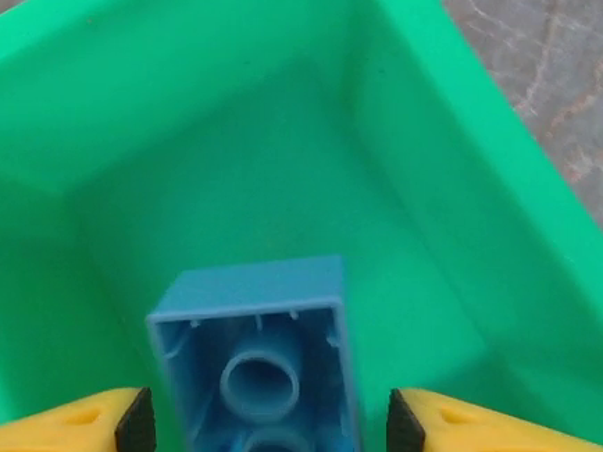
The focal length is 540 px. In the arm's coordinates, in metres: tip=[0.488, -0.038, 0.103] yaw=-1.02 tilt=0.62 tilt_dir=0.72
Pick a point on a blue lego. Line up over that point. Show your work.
Blue lego: pixel (253, 401)
Going straight down, the gripper lands at: (271, 414)
Offset right in the picture ≈ -0.003 m
Offset up in the picture ≈ 0.002 m
Picture right, in the arm's axes = (cos(yaw), sin(yaw)) = (cos(-1.02), sin(-1.02)) = (0.523, -0.852)
Picture up, in the arm's axes = (-sin(yaw), cos(yaw)) = (0.852, 0.523)
Move = offset right × picture right + offset up × picture up = -0.003 × (0.523, -0.852) + 0.002 × (0.852, 0.523) = (0.000, 0.004) m
Target = tip + move = (0.488, -0.038) + (0.000, 0.004) = (0.488, -0.034) m
Distance to move = √(0.000² + 0.004²) = 0.004 m
Lined up before the move (within 0.02 m)? 0.004 < 0.02, so yes
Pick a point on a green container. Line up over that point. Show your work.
Green container: pixel (250, 88)
Going straight down, the gripper lands at: (271, 414)
Offset right in the picture ≈ -0.015 m
Offset up in the picture ≈ 0.088 m
Picture right, in the arm's axes = (cos(yaw), sin(yaw)) = (cos(-1.02), sin(-1.02)) = (0.523, -0.852)
Picture up, in the arm's axes = (-sin(yaw), cos(yaw)) = (0.852, 0.523)
Move = offset right × picture right + offset up × picture up = -0.015 × (0.523, -0.852) + 0.088 × (0.852, 0.523) = (0.067, 0.059) m
Target = tip + move = (0.488, -0.038) + (0.067, 0.059) = (0.555, 0.021) m
Distance to move = √(0.067² + 0.059²) = 0.089 m
Lined up before the move (within 0.02 m)? 0.089 ≥ 0.02, so no
